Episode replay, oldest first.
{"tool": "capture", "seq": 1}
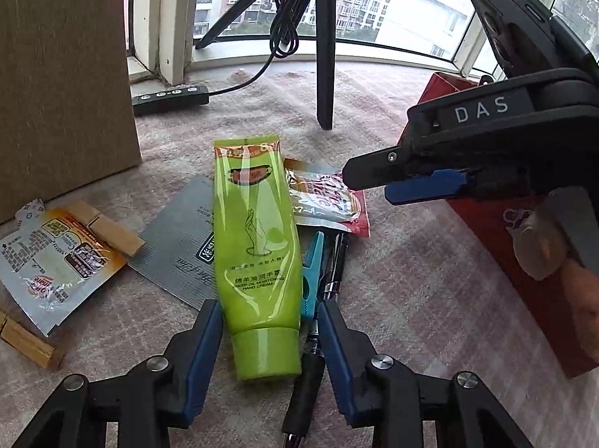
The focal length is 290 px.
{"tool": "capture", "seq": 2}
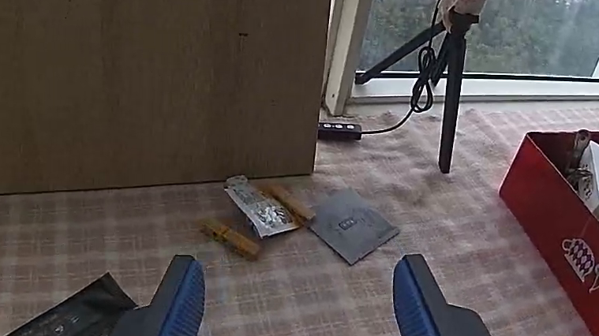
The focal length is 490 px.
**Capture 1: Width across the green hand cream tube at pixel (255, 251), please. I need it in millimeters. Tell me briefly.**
41 mm or so.

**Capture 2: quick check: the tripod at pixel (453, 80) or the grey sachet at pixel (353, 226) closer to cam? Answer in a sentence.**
The grey sachet sits closer.

